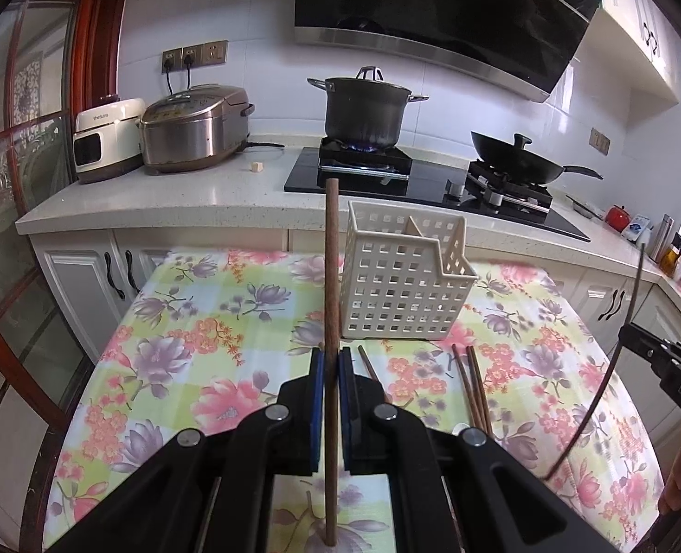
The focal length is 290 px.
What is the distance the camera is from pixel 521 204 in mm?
657

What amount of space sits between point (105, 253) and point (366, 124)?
650mm

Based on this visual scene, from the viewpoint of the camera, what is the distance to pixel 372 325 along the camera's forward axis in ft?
1.101

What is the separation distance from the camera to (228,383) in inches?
10.78

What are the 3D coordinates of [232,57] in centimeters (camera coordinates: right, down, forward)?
(-35.7, -75.5, 71.2)

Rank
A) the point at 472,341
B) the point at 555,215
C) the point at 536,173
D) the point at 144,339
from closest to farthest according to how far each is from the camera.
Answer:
the point at 144,339 → the point at 472,341 → the point at 536,173 → the point at 555,215

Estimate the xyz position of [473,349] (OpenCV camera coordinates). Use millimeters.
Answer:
(180, 97, 347)

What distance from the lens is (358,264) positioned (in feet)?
0.926

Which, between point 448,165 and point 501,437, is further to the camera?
point 448,165

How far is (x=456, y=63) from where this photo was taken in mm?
685

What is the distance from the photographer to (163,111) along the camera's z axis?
48.8 centimetres

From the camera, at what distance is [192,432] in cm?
6.5

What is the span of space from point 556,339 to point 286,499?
1.537 ft

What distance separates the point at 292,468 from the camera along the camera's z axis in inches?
2.56

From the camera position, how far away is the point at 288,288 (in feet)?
1.377

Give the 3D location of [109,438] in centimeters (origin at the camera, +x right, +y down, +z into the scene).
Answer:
(-23.4, 16.3, 18.3)

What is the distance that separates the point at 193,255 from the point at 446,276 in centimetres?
41.6

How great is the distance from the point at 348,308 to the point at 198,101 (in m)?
0.581

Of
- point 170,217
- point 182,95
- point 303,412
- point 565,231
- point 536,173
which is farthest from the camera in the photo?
point 536,173

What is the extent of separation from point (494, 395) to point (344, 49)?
3.322 ft

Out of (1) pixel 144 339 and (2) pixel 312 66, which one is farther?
(2) pixel 312 66

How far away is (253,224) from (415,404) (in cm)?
35.5

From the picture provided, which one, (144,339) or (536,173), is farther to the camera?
(536,173)
